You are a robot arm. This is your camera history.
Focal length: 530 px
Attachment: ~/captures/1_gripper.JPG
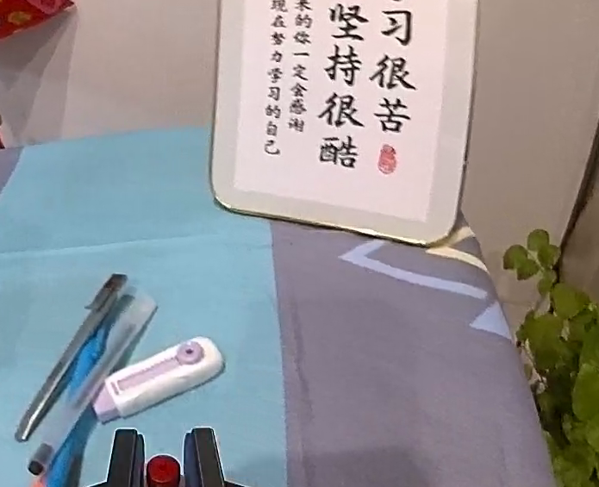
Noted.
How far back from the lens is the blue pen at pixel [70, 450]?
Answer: 0.234 meters
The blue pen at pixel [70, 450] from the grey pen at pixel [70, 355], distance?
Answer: 0.070 meters
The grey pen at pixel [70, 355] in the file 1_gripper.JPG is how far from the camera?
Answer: 0.289 meters
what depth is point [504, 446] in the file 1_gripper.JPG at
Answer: 0.267 meters
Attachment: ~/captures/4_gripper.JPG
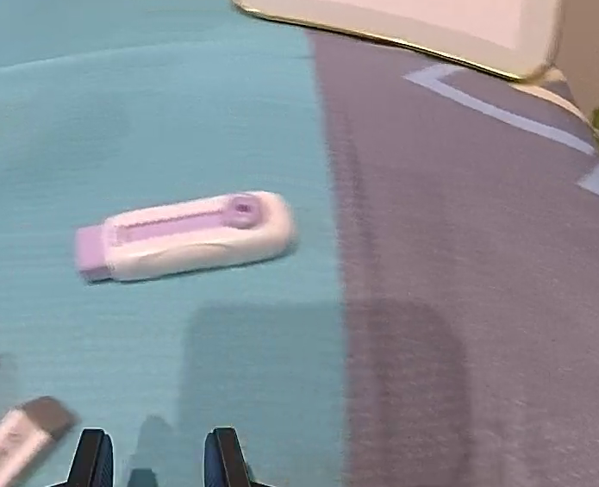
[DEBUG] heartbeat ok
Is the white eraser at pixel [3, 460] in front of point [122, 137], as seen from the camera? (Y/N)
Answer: Y
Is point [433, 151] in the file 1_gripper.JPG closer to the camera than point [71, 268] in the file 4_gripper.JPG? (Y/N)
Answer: N
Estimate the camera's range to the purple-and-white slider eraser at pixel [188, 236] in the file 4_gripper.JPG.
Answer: 0.184 meters
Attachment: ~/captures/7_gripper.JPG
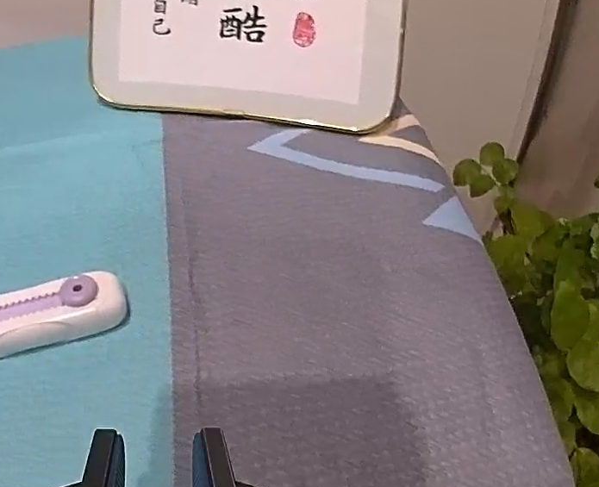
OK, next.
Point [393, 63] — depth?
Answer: 0.296 meters
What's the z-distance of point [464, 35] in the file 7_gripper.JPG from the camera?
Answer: 0.692 meters
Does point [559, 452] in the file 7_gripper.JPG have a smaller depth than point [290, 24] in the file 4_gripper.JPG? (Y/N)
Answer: Y
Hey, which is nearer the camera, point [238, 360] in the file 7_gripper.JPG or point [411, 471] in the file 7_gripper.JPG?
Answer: point [411, 471] in the file 7_gripper.JPG
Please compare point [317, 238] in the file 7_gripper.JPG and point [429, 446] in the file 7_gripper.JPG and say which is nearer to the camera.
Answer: point [429, 446] in the file 7_gripper.JPG
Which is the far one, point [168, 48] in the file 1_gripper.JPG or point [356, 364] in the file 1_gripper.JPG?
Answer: point [168, 48] in the file 1_gripper.JPG
